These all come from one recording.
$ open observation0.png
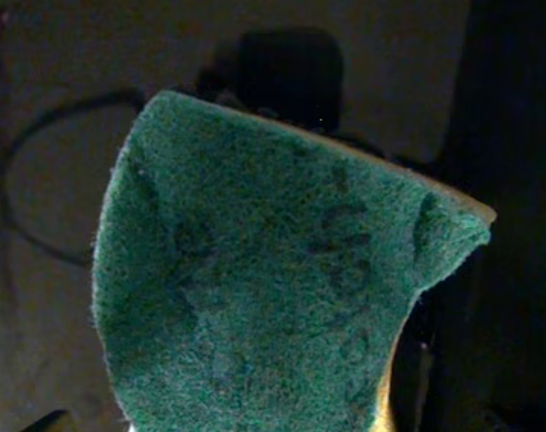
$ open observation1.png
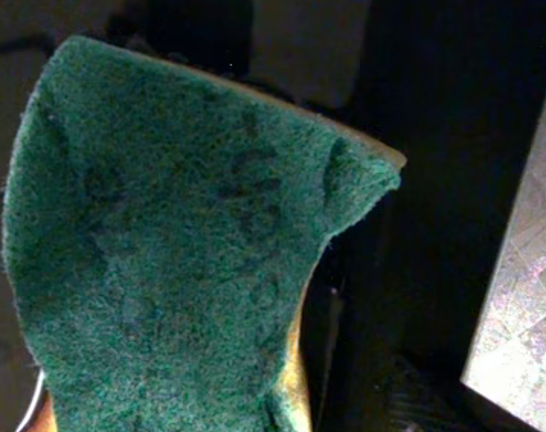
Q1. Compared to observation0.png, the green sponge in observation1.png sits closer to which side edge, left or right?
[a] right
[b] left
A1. [b] left

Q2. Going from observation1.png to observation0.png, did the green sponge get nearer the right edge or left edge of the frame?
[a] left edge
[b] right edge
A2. [b] right edge

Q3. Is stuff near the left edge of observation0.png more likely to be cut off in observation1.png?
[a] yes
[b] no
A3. [a] yes

